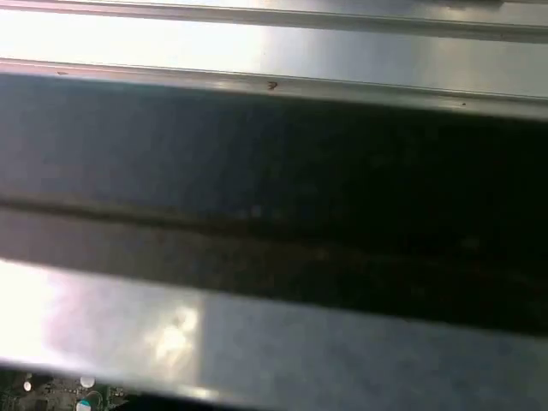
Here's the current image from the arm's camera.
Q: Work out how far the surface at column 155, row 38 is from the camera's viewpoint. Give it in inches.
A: 8.3 inches
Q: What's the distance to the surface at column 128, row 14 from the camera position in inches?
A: 8.4 inches
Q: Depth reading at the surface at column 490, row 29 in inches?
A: 7.6 inches
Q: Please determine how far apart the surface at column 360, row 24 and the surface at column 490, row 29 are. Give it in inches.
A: 2.9 inches
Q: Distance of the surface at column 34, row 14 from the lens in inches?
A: 8.6 inches
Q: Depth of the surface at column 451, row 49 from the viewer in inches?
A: 7.6 inches
